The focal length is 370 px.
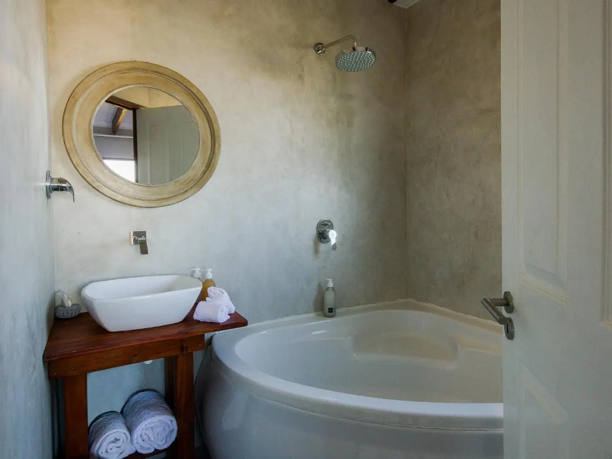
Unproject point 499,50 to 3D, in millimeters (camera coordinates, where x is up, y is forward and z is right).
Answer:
(954, 1994, 1026)

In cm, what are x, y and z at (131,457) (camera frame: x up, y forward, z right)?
(-94, 149, -72)

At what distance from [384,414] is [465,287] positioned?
4.07 feet

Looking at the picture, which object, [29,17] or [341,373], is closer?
[29,17]

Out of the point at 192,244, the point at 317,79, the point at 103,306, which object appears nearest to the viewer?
the point at 103,306

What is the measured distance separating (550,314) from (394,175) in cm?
195

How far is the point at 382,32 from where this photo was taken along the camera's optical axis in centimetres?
248

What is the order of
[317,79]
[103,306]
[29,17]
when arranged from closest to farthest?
[29,17], [103,306], [317,79]

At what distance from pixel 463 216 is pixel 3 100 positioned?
7.10ft

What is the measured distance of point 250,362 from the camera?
6.07 ft

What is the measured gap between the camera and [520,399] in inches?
32.9

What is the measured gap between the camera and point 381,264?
2534mm

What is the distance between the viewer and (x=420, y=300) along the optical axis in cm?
254

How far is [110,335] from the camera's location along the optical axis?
4.52 feet

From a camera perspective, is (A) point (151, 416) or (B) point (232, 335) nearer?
(A) point (151, 416)

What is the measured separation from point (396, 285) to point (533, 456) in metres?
1.84

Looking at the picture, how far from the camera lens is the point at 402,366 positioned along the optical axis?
85.9 inches

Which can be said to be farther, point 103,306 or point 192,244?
point 192,244

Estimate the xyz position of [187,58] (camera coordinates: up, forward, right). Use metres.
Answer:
(0.88, 1.86, -0.61)

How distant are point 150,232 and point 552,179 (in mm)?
1655

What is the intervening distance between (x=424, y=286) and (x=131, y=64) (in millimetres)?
2145

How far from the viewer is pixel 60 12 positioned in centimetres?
157

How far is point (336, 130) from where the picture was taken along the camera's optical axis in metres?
2.33
